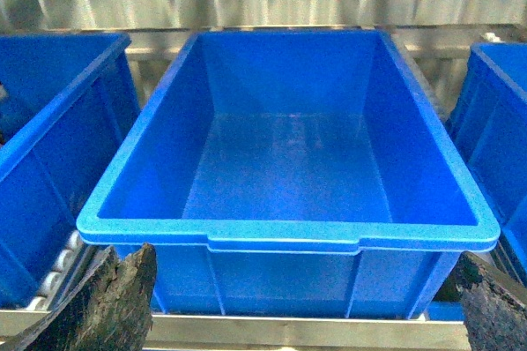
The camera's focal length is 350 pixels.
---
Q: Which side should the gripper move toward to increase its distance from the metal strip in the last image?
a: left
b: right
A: a
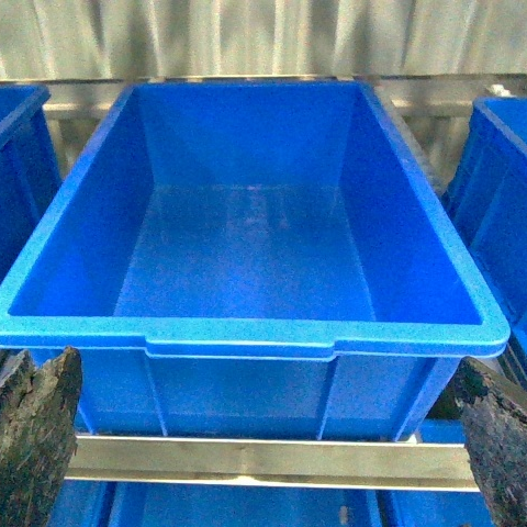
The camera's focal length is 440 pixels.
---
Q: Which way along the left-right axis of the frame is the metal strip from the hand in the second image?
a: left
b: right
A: b
